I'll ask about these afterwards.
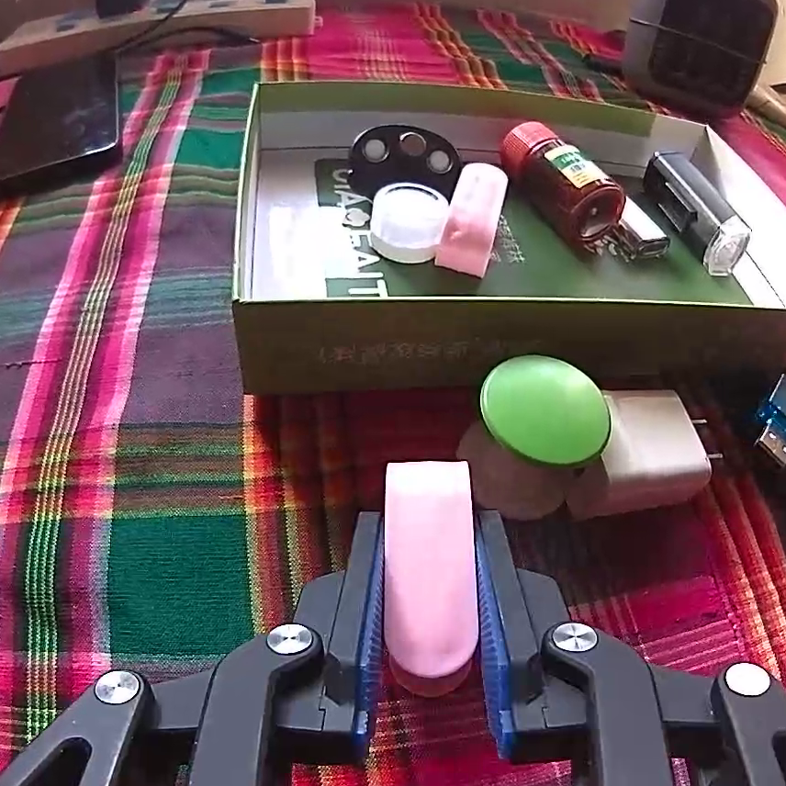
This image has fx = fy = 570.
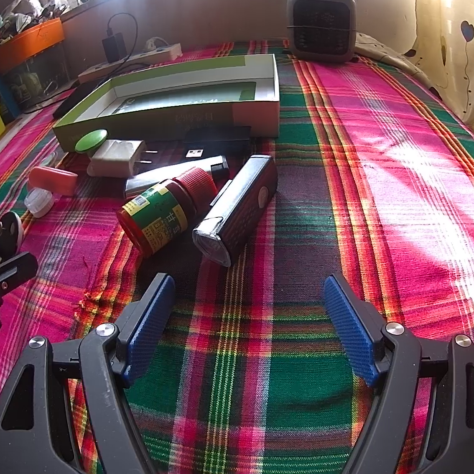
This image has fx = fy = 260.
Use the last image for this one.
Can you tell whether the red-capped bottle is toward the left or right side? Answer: left
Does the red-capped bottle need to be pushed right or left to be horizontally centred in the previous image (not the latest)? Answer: left
